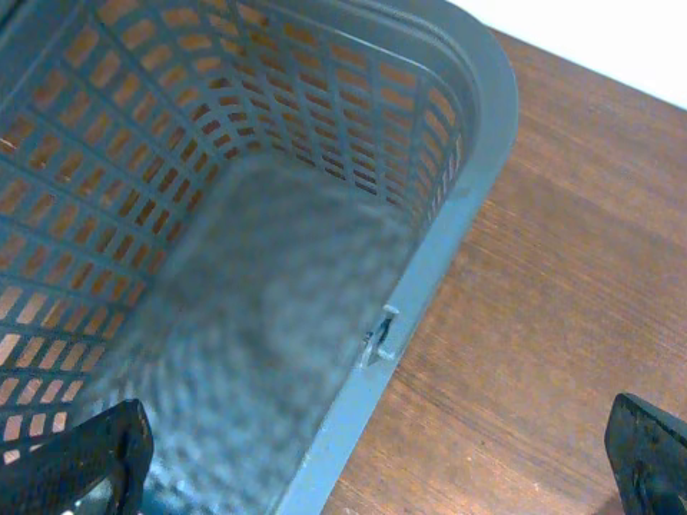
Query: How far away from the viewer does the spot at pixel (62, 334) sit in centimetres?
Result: about 41.8 centimeters
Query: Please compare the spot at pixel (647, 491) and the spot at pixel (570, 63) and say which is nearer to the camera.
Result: the spot at pixel (647, 491)
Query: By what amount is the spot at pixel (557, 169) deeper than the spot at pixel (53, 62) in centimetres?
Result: about 21.7 centimeters
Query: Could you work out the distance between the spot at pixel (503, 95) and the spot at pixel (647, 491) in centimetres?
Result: about 16.9 centimeters
